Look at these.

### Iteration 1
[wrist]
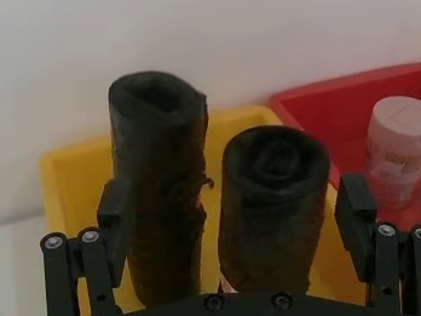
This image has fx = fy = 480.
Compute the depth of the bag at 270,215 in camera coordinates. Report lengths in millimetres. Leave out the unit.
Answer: 183
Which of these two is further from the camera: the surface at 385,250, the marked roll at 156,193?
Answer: marked roll at 156,193
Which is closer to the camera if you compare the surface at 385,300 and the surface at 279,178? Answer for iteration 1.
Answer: surface at 385,300
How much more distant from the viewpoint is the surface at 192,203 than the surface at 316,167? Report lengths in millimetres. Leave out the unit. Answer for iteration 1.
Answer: 74

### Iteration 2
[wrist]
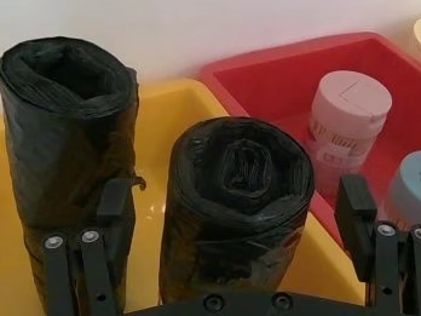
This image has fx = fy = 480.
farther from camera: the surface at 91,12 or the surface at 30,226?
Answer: surface at 91,12

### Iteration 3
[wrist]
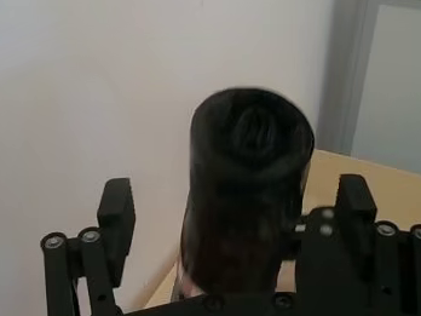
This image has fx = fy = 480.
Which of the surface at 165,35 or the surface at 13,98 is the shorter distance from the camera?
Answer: surface at 13,98
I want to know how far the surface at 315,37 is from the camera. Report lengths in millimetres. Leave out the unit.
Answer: 637
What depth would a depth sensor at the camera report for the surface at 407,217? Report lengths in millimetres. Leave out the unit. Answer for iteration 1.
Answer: 401
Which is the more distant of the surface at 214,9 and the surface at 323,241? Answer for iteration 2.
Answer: surface at 214,9
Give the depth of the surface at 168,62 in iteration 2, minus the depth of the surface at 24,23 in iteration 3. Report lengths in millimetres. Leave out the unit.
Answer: 140
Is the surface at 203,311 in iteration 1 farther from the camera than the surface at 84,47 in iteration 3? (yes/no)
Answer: no
